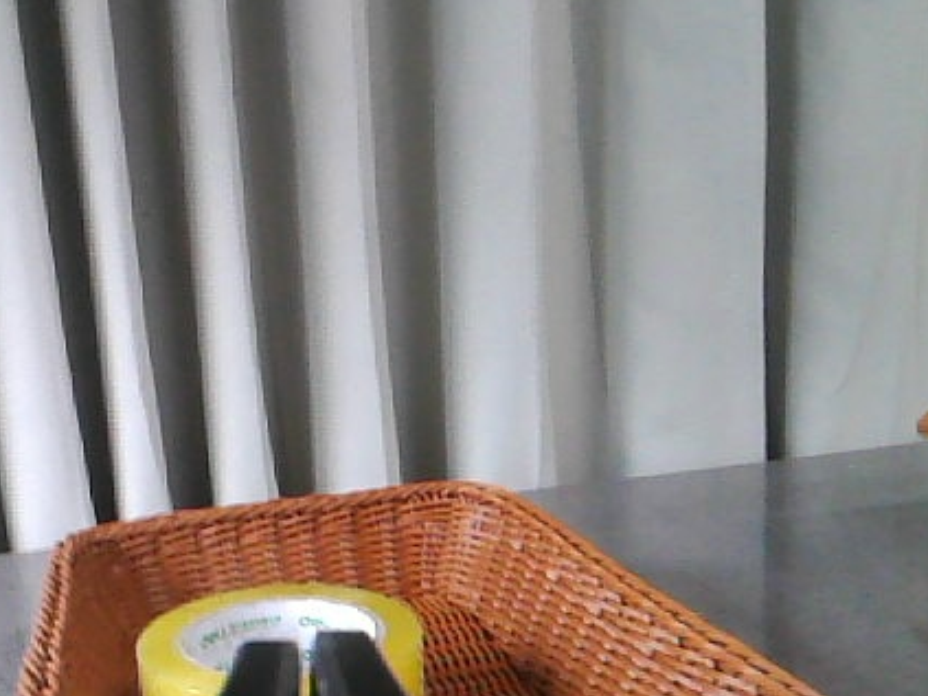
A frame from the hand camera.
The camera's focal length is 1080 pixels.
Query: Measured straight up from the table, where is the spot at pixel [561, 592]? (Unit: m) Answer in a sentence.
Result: Measured up from the table, the spot at pixel [561, 592] is at 0.052 metres.
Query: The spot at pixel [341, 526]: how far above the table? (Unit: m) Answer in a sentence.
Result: Relative to the table, the height of the spot at pixel [341, 526] is 0.056 metres.
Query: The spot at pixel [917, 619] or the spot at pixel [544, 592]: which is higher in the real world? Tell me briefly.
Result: The one that's higher is the spot at pixel [544, 592].
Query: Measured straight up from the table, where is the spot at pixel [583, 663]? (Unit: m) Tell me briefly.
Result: The spot at pixel [583, 663] is 0.037 metres above the table.
